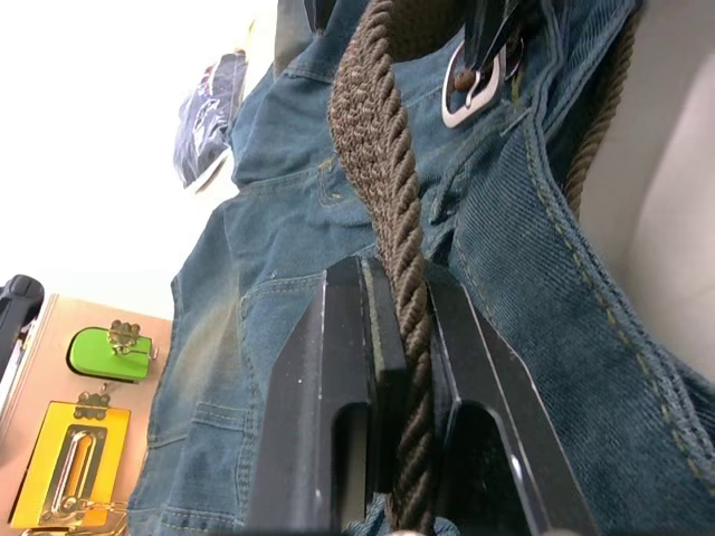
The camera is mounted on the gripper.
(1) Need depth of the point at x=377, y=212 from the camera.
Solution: Estimated at 8.4 cm.
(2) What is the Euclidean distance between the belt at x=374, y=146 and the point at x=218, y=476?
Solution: About 25.6 cm, straight-line.
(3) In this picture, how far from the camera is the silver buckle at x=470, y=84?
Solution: It's 16.9 cm away.
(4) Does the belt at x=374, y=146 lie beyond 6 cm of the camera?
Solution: Yes.
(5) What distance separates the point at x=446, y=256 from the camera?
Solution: The point at x=446, y=256 sits about 16.4 cm away.
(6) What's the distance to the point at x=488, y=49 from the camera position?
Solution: Its depth is about 14.8 cm.
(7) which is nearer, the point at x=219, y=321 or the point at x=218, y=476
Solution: The point at x=218, y=476.
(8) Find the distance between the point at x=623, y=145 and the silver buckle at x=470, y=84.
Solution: It's about 6.2 cm.
